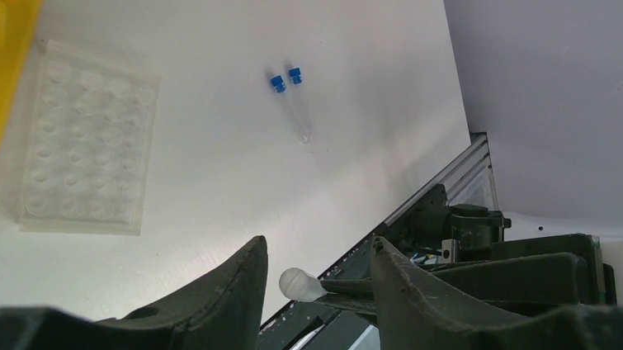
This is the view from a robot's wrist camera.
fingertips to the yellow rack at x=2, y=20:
273 millimetres.
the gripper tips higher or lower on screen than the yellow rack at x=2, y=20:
Lower.
